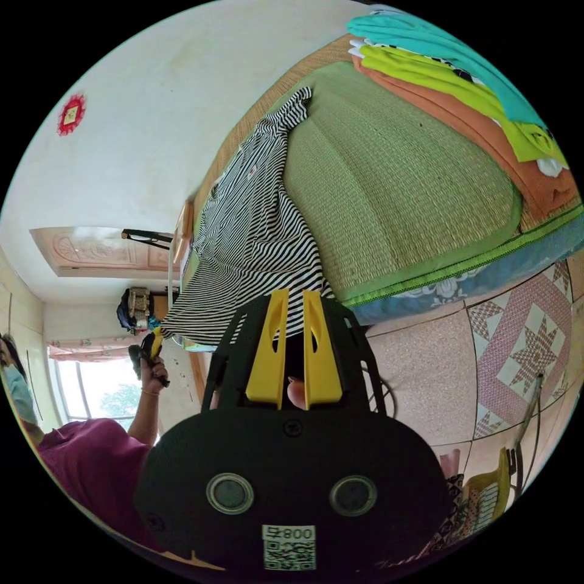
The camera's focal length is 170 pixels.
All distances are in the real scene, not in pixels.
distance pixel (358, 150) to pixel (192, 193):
132.2 cm
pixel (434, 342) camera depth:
53.8 cm
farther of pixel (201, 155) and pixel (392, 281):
pixel (201, 155)
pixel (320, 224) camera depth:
26.7 cm
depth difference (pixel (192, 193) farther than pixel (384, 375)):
33.9 cm
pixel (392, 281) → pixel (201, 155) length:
126.6 cm
